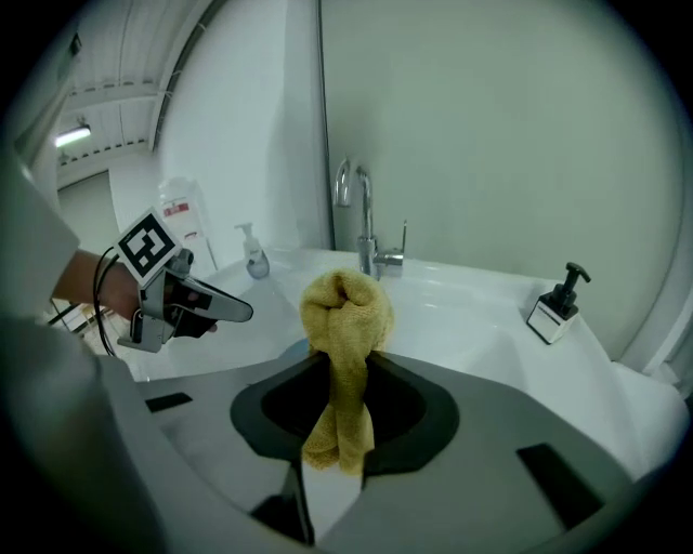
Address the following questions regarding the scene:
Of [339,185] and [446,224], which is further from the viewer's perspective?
[446,224]

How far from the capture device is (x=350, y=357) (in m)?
0.09

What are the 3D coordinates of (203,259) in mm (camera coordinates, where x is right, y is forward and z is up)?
(-1193, 1078, 129)

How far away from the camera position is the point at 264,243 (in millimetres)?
627

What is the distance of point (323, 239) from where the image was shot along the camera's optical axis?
63.5 cm

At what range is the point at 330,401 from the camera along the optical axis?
3.80 inches

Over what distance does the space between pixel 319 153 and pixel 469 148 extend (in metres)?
0.48

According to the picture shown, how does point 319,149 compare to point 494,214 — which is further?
point 319,149

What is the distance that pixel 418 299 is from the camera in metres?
0.32

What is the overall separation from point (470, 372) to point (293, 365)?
0.37m

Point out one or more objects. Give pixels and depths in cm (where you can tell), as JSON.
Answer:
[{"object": "black-pump dispenser", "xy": [558, 307]}, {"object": "cloth", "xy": [348, 315], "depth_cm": 9.7}]

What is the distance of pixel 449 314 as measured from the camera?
0.29 m

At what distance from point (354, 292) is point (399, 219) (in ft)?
1.53

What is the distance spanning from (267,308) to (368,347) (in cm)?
44.7

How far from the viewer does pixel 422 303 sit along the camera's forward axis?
0.31m

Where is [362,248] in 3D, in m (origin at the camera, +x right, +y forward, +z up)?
(0.029, 0.354, 0.058)

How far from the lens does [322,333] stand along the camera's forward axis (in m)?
0.10

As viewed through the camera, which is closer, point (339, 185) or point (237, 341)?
point (339, 185)
